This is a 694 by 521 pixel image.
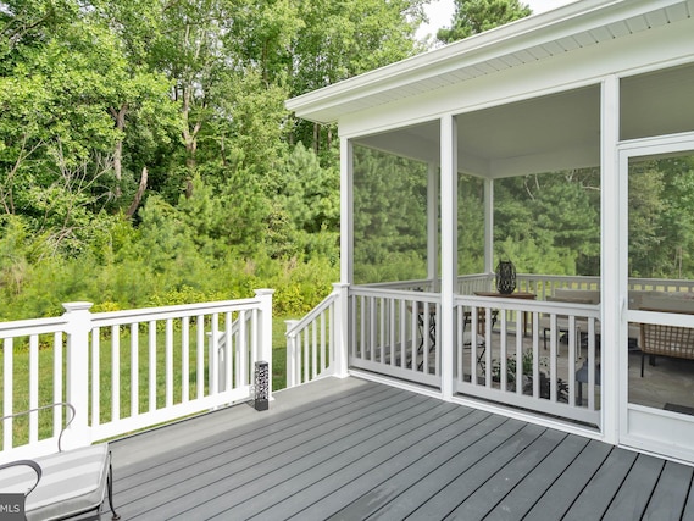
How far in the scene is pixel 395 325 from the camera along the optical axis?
5114mm

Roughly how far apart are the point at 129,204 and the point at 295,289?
21.5 feet

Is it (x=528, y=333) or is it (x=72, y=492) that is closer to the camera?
(x=72, y=492)

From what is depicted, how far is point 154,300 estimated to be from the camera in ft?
27.6

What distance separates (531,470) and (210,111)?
1464cm

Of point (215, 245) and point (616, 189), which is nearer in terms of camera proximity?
point (616, 189)

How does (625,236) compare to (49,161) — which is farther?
(49,161)

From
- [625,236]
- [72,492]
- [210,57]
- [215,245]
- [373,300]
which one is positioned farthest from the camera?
[210,57]

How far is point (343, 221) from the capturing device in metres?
5.07

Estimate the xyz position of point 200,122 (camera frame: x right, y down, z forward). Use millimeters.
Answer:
(-4938, -4639, 14911)

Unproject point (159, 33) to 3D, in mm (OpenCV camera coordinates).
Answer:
(-5723, -6901, 13428)

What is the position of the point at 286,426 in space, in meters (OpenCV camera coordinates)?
(-0.48, 1.29, 3.46)

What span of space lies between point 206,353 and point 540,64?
618 cm

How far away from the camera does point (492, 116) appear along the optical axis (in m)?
5.07

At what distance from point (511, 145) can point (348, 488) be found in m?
5.62

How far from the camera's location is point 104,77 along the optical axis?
11.4 meters

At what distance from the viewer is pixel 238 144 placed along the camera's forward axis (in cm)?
1443

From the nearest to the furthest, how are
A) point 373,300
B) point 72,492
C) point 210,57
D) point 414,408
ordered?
point 72,492 → point 414,408 → point 373,300 → point 210,57

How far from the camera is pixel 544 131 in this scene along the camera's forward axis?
5.85m

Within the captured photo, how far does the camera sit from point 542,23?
314 cm

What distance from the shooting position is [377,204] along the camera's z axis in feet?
18.2

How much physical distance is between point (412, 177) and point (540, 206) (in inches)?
126

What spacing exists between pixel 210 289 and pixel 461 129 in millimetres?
6179
